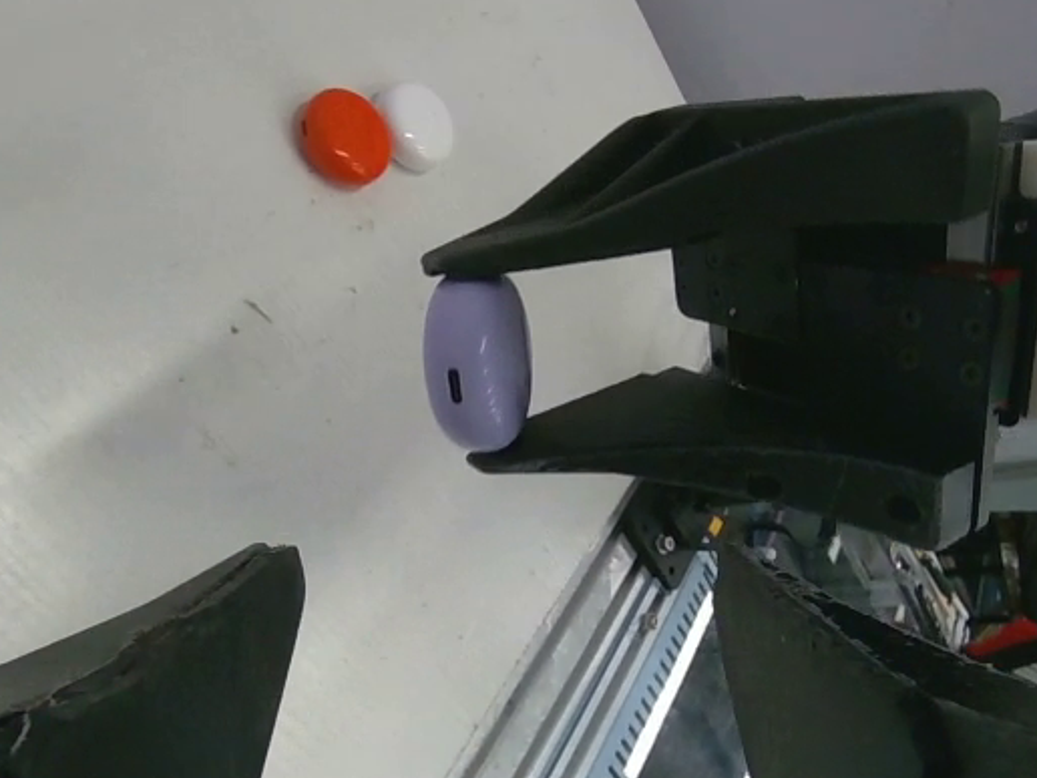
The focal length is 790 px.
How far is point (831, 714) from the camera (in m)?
0.09
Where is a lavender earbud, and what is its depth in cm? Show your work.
Location: (475, 322)
Opposite edges: (474, 283), (481, 452)
Apparent size = √((481 - 474)² + (452 - 283)²) = 169 px
Real size ≈ 4.2 cm
Distance = focal length · real size / apparent size = 790 · 4.2 / 169 = 19.6 cm
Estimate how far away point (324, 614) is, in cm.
36.2
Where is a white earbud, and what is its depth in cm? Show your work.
Location: (417, 117)
Opposite edges: (403, 82), (433, 167)
Apparent size = √((433 - 403)² + (167 - 82)²) = 90 px
Real size ≈ 4.7 cm
Distance = focal length · real size / apparent size = 790 · 4.7 / 90 = 41.3 cm
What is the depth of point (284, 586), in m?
0.14
